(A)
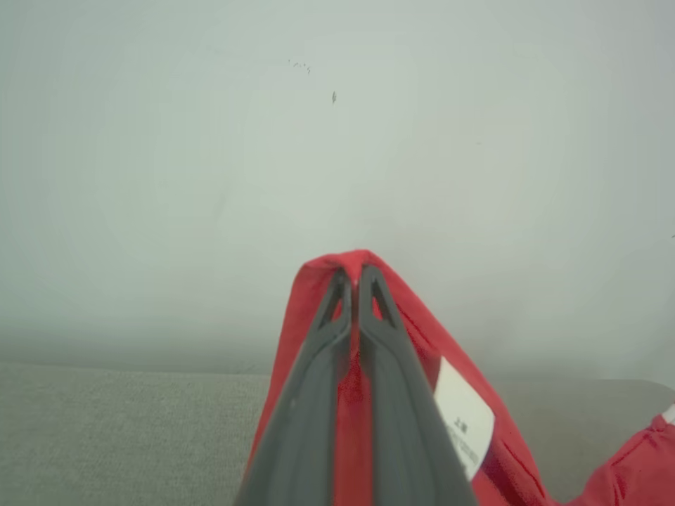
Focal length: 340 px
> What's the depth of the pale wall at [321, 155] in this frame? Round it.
34 centimeters
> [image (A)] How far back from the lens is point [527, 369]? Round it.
59 centimeters
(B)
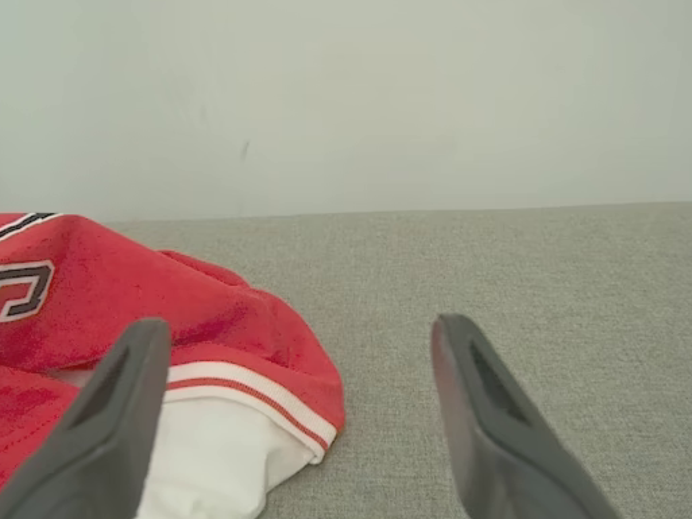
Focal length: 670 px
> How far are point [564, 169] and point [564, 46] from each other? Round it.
10 centimeters
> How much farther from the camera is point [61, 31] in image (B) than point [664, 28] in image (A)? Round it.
22 centimeters
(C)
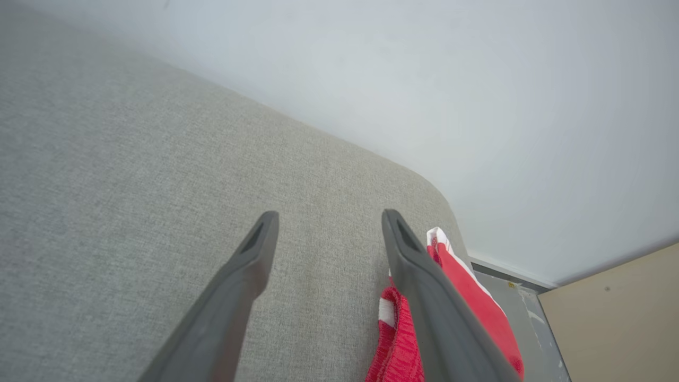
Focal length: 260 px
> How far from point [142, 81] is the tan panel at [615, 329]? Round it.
118 centimeters
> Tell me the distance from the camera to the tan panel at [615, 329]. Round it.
69 centimeters
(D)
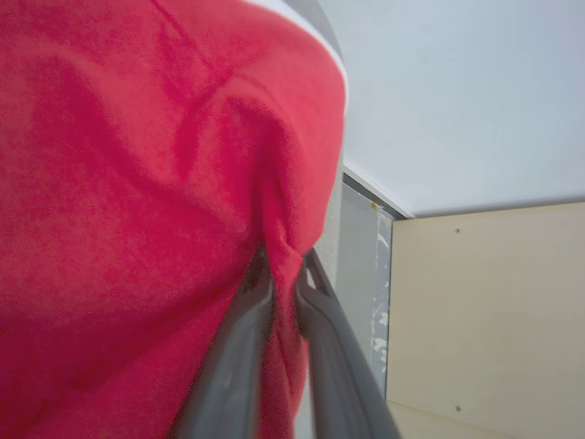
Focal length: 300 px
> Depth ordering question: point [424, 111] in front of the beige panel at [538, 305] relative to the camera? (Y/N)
Y
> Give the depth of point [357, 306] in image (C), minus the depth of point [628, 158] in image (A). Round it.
-22 centimeters
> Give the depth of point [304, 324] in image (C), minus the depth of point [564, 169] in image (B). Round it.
-42 centimeters
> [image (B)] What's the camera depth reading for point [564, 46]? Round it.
55 centimeters
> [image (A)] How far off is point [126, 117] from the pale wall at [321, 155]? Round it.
17 centimeters
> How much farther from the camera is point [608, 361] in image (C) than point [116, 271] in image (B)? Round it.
42 centimeters
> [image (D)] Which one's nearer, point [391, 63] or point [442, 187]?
point [391, 63]
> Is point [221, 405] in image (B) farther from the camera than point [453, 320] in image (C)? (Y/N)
Y
